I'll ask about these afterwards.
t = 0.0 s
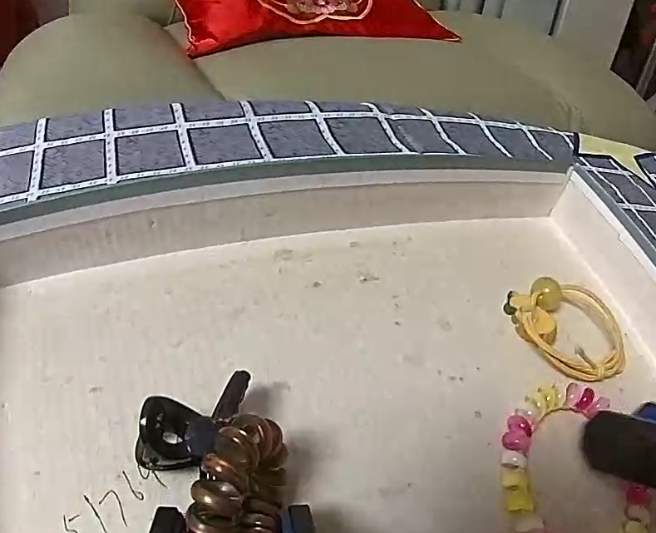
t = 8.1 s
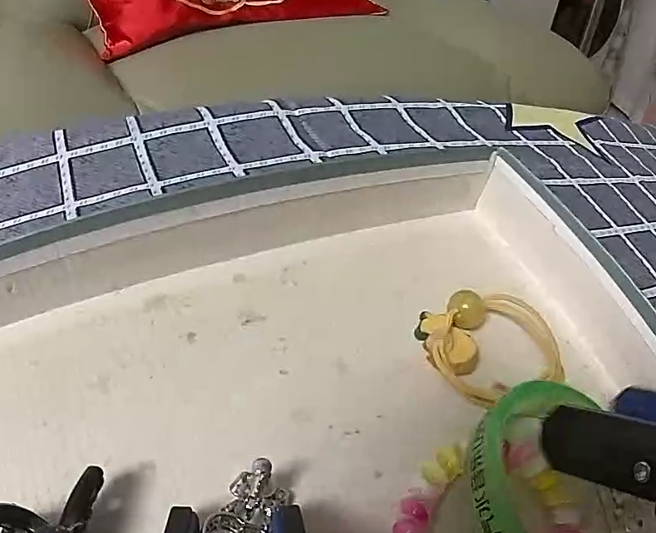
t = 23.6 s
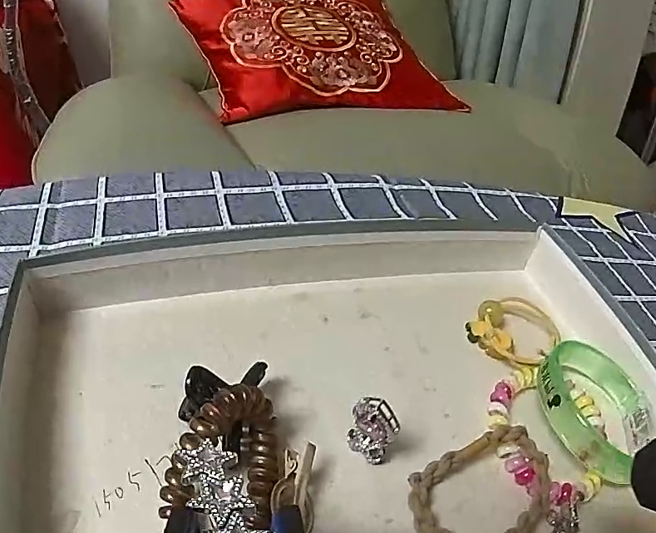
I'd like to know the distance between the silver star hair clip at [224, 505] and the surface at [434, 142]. Estimated: 662 mm.
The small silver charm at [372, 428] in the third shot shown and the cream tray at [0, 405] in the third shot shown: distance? Looks like 132 mm.
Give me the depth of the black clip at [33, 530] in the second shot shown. 90 mm, roughly.
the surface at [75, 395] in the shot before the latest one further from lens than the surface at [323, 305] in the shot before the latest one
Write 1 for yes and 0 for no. 0
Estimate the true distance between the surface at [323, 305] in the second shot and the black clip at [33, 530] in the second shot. Roughly 117 mm.
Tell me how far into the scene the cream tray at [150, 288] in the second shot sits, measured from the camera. Its depth is about 171 mm.
